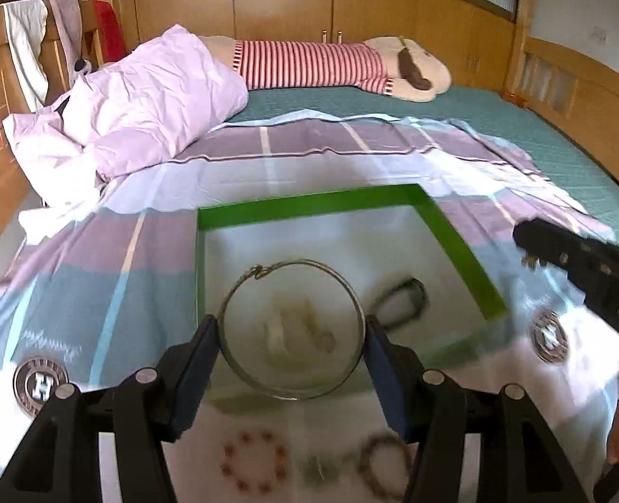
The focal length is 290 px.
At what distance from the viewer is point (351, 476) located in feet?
0.636

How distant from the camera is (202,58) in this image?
54.9cm

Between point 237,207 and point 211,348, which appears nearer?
point 211,348

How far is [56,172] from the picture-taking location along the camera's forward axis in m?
0.335

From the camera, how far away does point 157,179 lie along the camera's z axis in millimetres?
461

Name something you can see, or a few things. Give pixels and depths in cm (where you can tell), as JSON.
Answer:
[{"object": "shallow rectangular green cardboard box", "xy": [456, 247], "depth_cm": 30.2}, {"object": "brown bead bracelet", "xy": [387, 465]}, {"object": "crumpled lilac pillow", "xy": [146, 99], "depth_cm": 45.2}, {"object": "thin silver wire bangle", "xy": [289, 329]}, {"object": "red-and-orange bead bracelet", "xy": [253, 462]}, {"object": "striped plush toy", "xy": [337, 66], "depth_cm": 83.9}]

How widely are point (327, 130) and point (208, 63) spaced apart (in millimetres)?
326

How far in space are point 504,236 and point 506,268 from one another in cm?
7.7

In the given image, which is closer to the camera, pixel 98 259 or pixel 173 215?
pixel 98 259

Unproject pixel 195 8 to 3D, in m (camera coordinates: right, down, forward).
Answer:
(-0.404, -0.905, 0.747)

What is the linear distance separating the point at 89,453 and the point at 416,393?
0.095 metres

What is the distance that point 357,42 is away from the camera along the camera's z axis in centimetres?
98.4

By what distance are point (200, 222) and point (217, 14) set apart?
3.298ft

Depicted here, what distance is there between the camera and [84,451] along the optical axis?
46 millimetres

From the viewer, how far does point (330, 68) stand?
84.1cm

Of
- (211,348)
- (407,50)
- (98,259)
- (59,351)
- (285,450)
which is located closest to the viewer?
(211,348)

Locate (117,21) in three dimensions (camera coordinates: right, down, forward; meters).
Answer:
(-0.682, -0.841, 0.640)

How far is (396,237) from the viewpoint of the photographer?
0.387 metres
